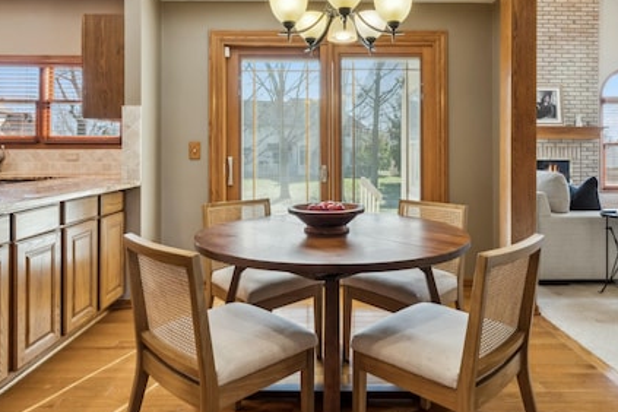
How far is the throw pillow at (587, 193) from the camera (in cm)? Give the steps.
Opposite edges: (590, 176), (590, 211)
True size: about 30.8 cm
Size in the image = 211 - 176 = 35 px
Focal length: about 470 px
Distance from the camera = focal length * true size / size in the image = 470 * 30.8 / 35 = 413.6 cm
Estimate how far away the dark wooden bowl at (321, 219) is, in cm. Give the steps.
Opposite edges: (288, 212), (364, 212)
True size: about 32.0 cm
Size in the image = 364 - 288 = 76 px
Distance from the camera = focal length * true size / size in the image = 470 * 32.0 / 76 = 197.9 cm
